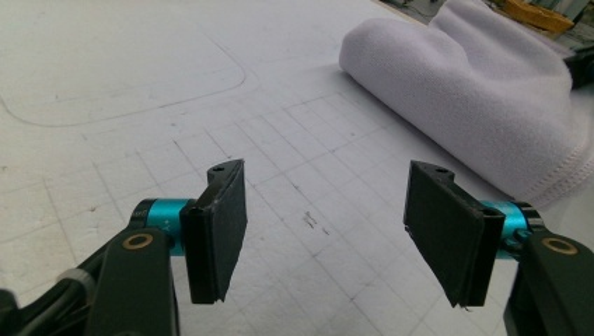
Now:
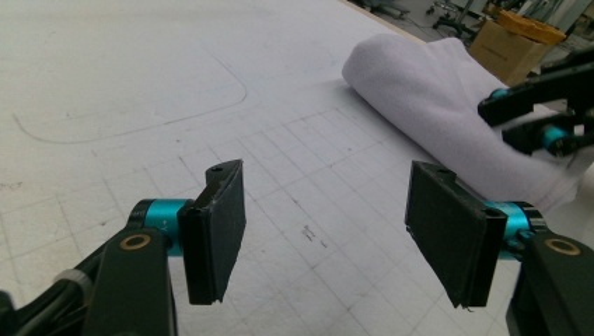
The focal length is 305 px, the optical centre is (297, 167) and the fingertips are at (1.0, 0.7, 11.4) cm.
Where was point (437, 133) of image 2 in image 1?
[441, 120]
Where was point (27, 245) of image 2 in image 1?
[10, 232]
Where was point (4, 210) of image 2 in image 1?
out of view
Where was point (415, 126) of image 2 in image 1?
[419, 111]
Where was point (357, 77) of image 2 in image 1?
[353, 63]
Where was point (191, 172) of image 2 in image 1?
[186, 157]
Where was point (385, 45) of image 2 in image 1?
[383, 30]
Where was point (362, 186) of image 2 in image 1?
[366, 172]
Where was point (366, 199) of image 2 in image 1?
[370, 185]
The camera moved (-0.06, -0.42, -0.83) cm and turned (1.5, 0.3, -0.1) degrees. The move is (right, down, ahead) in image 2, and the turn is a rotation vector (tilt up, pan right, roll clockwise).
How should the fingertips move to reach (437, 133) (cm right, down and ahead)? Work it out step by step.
In image 1: (441, 120)
Lens distortion: small
Corrected for the turn = (441, 120) rotated by (-1.5, -0.3, 0.1) degrees = (439, 128)
Disparity in y = 128 - 133 = -5 px, too small to triangulate
Estimated depth ≈ 21.9 cm
Right of the camera = (x - centre x) × depth / focal length = (437 - 297) × 21.9 / 305 = 10.1 cm
Down from the camera = (y - centre y) × depth / focal length = (133 - 167) × 21.9 / 305 = -2.4 cm
Offset = (right, down, depth) - fingertips = (10.1, -2.4, 21.9) - (1.0, 0.7, 11.4) = (9.1, -3.1, 10.5) cm
Between the fingers? no
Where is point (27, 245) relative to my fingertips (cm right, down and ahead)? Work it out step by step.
In image 1: (10, 232)
Lens distortion: small
Corrected for the turn = (10, 232) rotated by (-1.5, -0.3, 0.1) degrees = (5, 240)
Disparity in x = 5 - 27 = -22 px
Pixels from centre = 5 - 297 = -292 px
Depth = (focal length × move right - pixels from centre × move ahead) / disparity = (305 × (-0.06) - (-292) × (-0.83)) / (-22) = (-18.3 - 242.36) / (-22) = -260.66 / (-22) = 11.8 cm
Right of the camera ≈ -10.6 cm
Down from the camera ≈ 3.0 cm
Offset = (right, down, depth) - fingertips = (-10.6, 3.0, 11.8) - (1.0, 0.7, 11.4) = (-11.6, 2.3, 0.4) cm
Between the fingers? no
